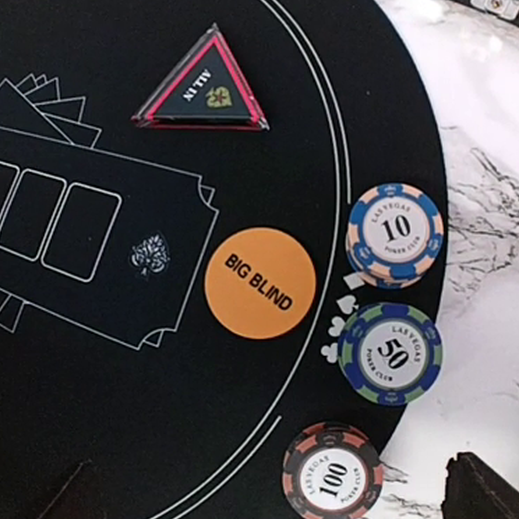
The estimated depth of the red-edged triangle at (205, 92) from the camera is 23.2cm.
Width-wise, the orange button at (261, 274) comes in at 4.8cm.
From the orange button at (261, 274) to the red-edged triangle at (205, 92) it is 9.6cm.
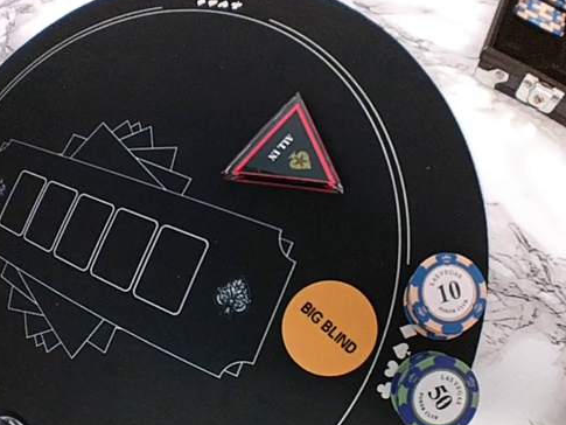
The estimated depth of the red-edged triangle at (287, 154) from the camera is 22.5cm.
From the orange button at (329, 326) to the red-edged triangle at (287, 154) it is 9.9cm.
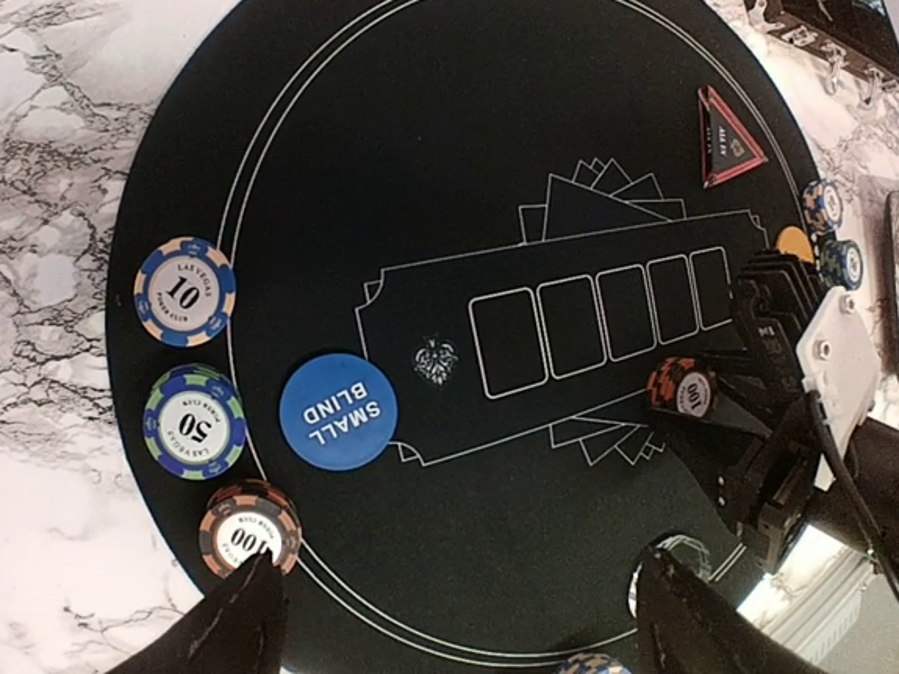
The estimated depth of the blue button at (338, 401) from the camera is 20.9cm.
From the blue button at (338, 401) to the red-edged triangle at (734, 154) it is 28.0cm.
